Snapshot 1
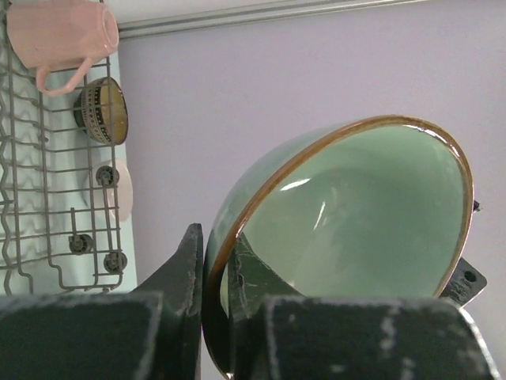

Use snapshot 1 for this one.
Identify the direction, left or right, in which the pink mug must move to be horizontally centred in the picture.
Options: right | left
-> right
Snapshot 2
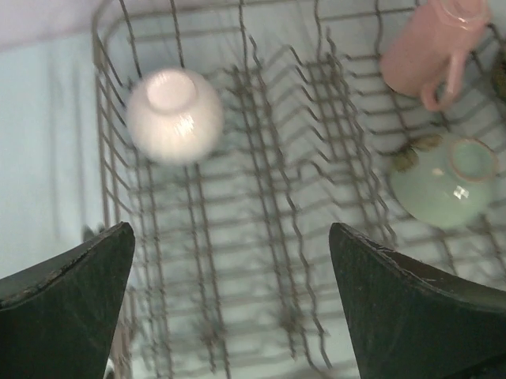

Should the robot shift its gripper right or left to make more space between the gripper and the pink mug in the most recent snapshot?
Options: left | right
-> left
